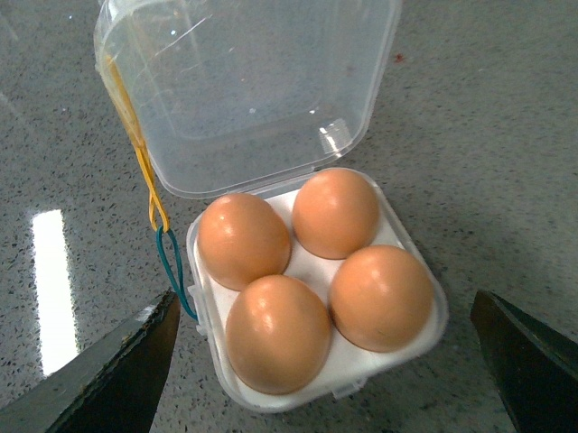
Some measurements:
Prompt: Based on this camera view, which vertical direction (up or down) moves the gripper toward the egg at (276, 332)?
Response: down

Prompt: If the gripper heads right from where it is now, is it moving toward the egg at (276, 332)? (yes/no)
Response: No

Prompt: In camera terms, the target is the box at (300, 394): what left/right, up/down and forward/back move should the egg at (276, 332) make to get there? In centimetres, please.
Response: right by 0.9; down by 2.8; forward by 1.1

